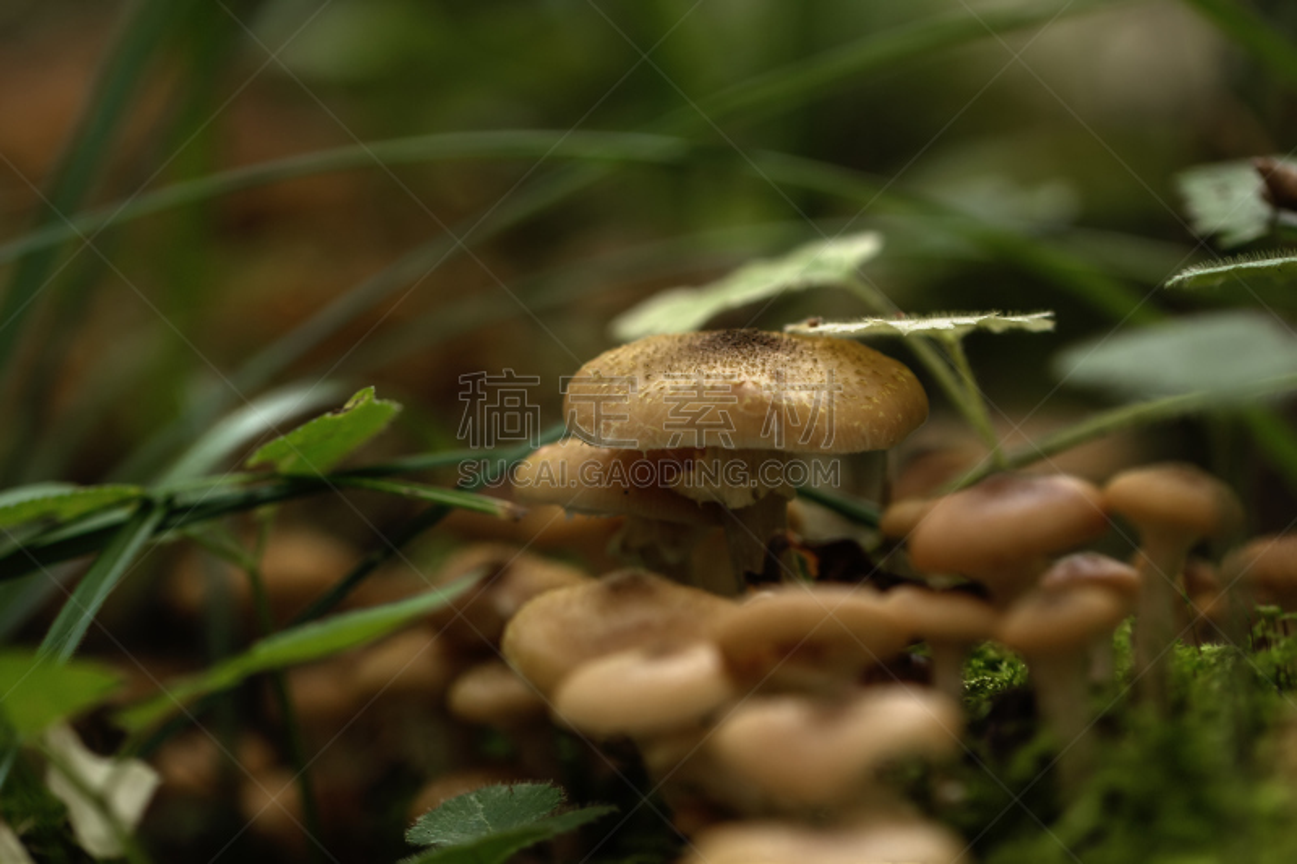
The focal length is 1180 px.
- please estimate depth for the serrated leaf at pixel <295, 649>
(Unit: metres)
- Approx. 0.172 metres.
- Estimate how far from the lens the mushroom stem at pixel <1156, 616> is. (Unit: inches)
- Approx. 8.1 inches.
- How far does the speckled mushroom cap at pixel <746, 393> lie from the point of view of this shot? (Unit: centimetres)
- Approx. 20.6 centimetres.
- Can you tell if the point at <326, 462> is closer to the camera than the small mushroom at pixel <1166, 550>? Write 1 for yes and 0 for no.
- 0
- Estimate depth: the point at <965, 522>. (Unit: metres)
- Approx. 0.184 metres.
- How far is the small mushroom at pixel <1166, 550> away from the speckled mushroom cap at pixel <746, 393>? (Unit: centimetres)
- Approx. 7.6 centimetres.
